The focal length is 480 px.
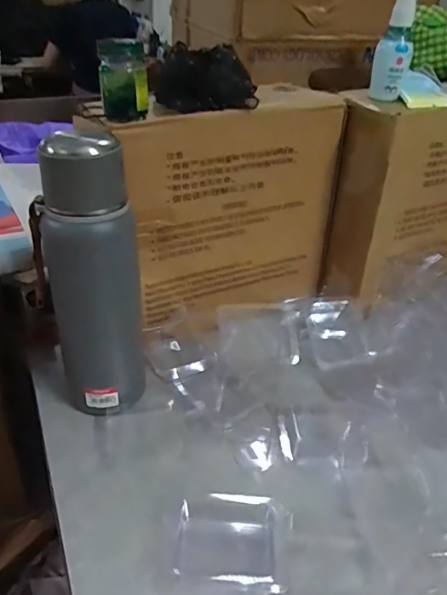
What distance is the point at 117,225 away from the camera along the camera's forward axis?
395mm

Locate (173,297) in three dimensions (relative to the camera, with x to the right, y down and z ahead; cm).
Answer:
(-6.0, 0.0, 57.3)

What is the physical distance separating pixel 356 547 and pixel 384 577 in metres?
0.028

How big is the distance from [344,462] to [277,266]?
0.857 feet

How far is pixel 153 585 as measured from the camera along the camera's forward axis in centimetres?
36.4

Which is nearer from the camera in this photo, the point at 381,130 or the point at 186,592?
the point at 186,592

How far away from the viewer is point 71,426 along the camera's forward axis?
0.496 m

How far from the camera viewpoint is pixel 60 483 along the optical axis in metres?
0.430

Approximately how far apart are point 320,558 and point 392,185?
15.57 inches

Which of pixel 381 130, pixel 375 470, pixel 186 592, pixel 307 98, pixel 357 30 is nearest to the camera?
pixel 186 592

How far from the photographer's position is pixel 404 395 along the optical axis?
527mm

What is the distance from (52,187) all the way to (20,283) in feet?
1.102

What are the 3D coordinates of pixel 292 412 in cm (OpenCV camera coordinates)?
(7.1, 11.9, 50.4)

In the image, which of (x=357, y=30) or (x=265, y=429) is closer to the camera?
(x=265, y=429)

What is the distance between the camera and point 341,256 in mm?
641

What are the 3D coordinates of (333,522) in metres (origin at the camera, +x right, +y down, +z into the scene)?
(0.091, 0.187, 0.408)

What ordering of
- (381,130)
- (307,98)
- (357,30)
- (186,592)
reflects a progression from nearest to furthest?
(186,592)
(381,130)
(307,98)
(357,30)

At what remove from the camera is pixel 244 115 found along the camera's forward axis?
497 millimetres

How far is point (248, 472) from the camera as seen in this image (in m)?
0.441

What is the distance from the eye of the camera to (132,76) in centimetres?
43.7

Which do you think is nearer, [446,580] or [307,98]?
[446,580]

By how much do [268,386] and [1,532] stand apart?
520mm

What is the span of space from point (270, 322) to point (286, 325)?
0.067 ft
